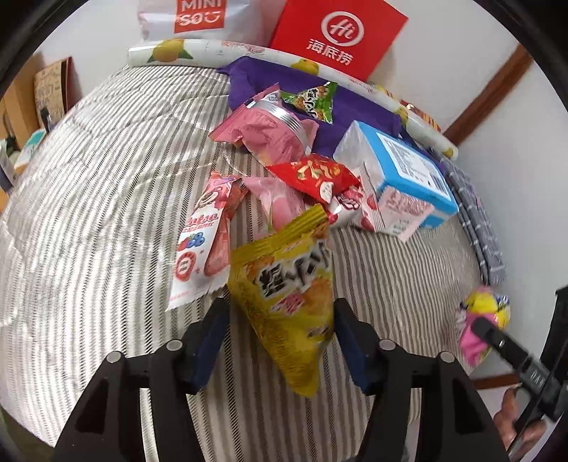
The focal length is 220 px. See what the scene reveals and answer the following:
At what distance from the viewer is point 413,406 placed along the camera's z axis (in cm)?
12.8

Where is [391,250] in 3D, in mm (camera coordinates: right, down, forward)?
(112, 4, 200)

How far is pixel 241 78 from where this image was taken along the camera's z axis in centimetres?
20.0

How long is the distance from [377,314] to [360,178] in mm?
122

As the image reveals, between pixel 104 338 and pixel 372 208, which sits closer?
pixel 104 338

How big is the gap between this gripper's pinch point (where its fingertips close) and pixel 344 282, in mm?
60

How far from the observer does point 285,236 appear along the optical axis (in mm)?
109

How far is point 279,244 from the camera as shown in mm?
109

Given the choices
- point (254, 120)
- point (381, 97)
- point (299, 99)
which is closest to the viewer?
point (254, 120)

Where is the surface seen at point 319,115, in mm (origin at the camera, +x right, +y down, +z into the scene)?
(51, -170, 243)

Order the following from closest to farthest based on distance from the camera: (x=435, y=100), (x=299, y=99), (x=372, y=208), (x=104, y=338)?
(x=104, y=338), (x=372, y=208), (x=299, y=99), (x=435, y=100)

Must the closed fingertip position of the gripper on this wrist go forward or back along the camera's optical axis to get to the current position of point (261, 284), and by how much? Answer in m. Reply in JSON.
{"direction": "back", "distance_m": 0.024}

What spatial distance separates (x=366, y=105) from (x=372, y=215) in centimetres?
32.7

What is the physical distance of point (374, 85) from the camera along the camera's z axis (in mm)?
395

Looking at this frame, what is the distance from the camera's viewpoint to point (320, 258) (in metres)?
0.10

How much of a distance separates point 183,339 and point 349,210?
0.14 m

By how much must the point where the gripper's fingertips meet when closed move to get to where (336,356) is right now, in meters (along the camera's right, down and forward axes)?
(0.040, 0.041, 0.003)

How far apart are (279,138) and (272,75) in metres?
0.25

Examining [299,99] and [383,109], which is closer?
[299,99]

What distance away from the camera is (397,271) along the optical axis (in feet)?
0.63

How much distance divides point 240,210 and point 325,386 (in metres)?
0.14

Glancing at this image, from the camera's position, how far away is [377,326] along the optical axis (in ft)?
0.51

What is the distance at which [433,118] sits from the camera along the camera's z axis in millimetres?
520

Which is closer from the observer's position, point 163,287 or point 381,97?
point 163,287

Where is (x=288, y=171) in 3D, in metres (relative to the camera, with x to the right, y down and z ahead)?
(0.006, -0.054, 0.151)

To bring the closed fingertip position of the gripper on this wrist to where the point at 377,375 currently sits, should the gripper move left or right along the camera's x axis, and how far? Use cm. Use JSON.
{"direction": "right", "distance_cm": 3.5}

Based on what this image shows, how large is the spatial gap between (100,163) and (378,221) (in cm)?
25.9
